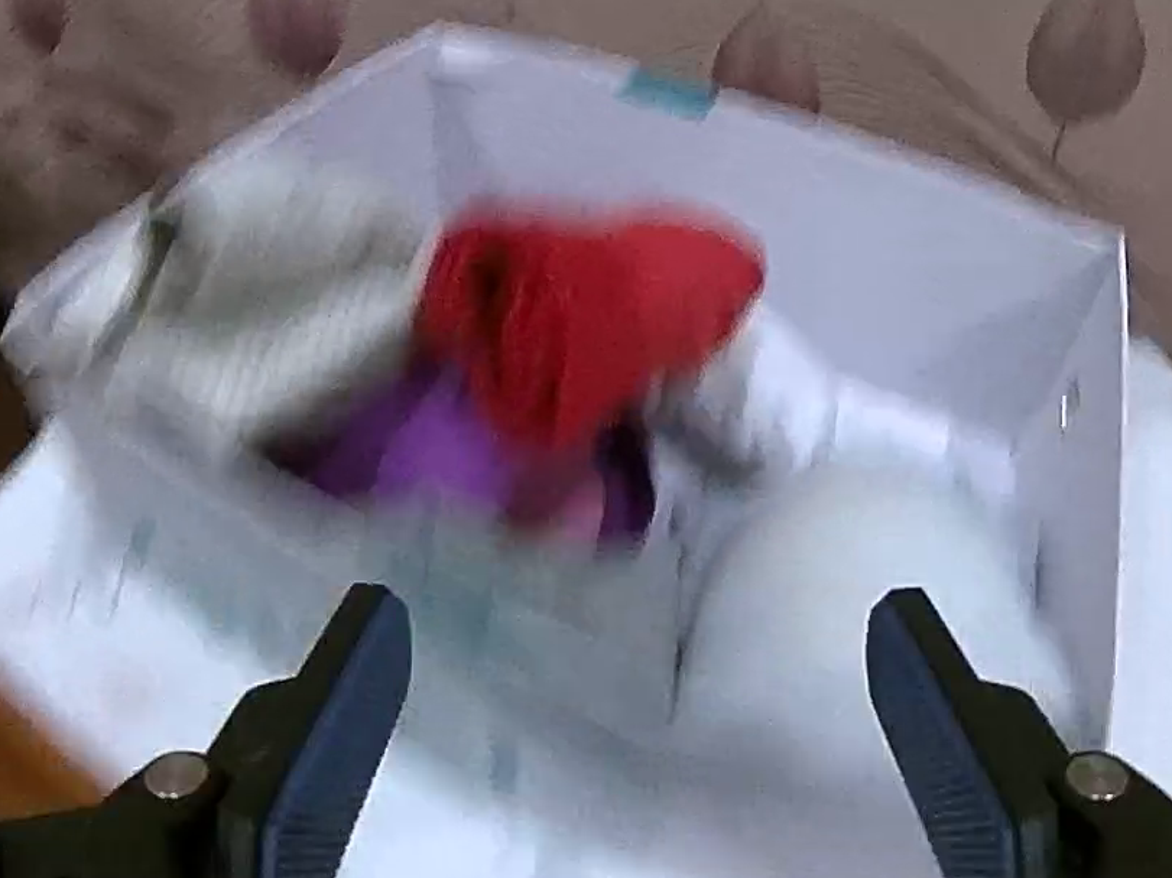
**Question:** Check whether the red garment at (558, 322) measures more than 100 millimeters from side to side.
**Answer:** No

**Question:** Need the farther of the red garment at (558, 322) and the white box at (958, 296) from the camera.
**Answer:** white box

